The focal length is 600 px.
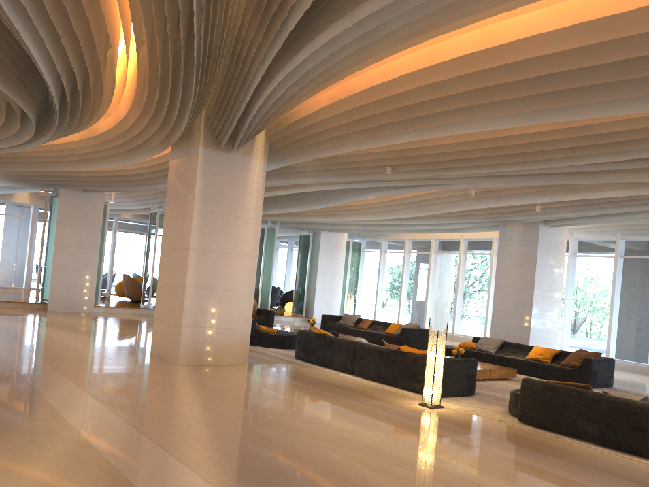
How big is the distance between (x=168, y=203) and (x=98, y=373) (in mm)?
3454

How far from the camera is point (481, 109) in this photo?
6967mm

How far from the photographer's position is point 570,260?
16992 millimetres

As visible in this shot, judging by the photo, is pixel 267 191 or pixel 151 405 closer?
pixel 151 405

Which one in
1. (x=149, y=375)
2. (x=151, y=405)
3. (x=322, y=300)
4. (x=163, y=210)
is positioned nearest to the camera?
(x=151, y=405)

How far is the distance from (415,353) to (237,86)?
182 inches

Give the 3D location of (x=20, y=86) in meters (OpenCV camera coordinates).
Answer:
(-3.90, -2.00, 7.99)

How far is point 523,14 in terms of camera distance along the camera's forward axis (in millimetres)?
5574

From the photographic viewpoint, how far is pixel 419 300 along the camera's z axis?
2200 cm

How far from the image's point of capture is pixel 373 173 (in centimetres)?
1098

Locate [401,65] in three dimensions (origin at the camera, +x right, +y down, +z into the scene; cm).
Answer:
(86, -199, 685)

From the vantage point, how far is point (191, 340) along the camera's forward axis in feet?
31.9

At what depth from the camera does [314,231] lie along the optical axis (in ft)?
76.5

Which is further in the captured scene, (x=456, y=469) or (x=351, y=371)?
(x=351, y=371)

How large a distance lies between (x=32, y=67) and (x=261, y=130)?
3260 millimetres

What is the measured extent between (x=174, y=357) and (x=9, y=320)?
21.4ft

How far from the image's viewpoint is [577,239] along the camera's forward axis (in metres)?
17.1

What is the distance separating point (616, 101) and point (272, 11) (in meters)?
3.59

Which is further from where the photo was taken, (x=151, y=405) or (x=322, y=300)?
(x=322, y=300)

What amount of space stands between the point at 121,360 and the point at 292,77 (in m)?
5.63

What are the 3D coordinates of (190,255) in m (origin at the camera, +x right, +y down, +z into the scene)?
(-2.14, 0.19, 9.74)

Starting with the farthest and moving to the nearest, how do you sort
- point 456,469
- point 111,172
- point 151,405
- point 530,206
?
point 111,172, point 530,206, point 151,405, point 456,469

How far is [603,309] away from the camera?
53.2ft
